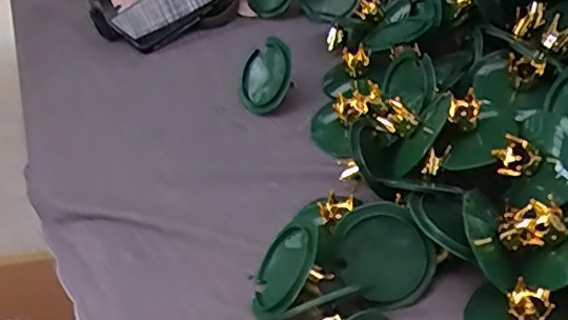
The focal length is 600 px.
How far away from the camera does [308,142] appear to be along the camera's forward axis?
574mm

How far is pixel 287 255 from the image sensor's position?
43.3 cm

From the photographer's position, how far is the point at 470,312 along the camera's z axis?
0.42m

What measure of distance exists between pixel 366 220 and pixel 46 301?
695mm

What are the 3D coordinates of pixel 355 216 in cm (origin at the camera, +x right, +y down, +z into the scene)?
(5.0, 3.9, 42.1)

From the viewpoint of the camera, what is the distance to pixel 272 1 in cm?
74.2

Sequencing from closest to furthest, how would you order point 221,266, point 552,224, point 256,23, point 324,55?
point 552,224 → point 221,266 → point 324,55 → point 256,23

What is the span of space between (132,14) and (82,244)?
15.25 inches

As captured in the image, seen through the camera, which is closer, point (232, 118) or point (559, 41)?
point (559, 41)

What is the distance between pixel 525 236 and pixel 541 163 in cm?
6.3

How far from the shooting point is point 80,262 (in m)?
0.50

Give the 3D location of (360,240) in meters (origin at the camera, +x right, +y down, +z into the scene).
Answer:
(0.054, 0.057, 0.429)

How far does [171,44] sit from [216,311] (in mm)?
388

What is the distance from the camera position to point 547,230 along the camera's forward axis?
398 mm

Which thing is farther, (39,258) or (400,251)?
(39,258)

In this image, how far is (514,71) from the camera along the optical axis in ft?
1.63

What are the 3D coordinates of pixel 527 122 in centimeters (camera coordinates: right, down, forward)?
(19.8, -3.0, 48.9)

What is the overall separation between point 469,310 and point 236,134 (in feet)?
0.92

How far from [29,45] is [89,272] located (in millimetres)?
426

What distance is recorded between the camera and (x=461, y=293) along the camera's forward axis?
1.419 ft

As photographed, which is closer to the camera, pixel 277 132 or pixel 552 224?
pixel 552 224

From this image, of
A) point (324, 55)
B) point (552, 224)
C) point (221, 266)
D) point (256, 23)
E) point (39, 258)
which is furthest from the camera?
point (39, 258)

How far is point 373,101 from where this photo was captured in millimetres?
525
